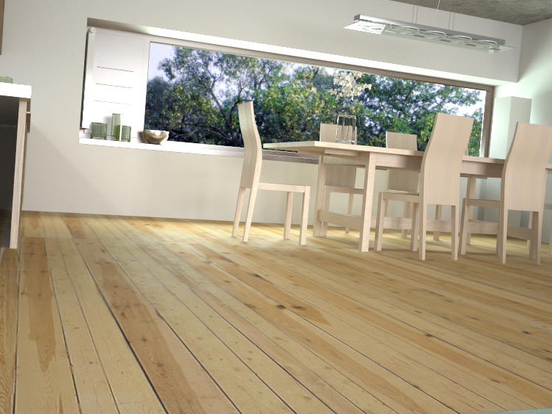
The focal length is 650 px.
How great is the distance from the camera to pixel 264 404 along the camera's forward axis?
1.47 meters

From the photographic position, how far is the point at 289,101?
7.07 meters

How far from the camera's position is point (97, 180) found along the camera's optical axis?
19.7ft

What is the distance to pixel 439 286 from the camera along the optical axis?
134 inches

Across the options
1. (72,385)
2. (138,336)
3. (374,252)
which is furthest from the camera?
(374,252)

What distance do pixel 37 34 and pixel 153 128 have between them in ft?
4.71

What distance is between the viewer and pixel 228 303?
253 centimetres

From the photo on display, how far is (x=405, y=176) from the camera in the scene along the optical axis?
6.52m

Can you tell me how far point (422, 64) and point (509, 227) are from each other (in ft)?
7.90

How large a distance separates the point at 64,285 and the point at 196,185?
3.76 m

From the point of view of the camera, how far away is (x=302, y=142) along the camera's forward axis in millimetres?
4646

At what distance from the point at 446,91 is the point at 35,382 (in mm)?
7033

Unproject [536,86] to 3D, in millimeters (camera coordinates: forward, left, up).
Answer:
(7314, -2927, 1346)

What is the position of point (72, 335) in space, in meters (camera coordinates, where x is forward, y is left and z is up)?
(1.90, 0.59, -0.37)

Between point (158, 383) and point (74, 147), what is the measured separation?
472 cm

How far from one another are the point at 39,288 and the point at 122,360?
966 millimetres

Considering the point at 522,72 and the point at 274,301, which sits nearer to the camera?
the point at 274,301

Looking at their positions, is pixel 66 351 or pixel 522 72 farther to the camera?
pixel 522 72

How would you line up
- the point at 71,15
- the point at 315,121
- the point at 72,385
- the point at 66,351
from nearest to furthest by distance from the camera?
the point at 72,385 < the point at 66,351 < the point at 71,15 < the point at 315,121

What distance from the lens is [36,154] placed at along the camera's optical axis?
228 inches

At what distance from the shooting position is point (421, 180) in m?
4.53

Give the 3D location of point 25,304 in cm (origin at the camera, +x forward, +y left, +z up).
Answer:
(222, 86, -34)

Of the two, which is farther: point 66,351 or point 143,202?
point 143,202
